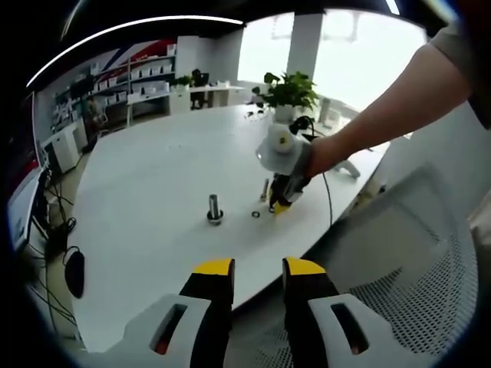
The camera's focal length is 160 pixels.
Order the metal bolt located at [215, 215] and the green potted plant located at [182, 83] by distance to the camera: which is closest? The metal bolt.
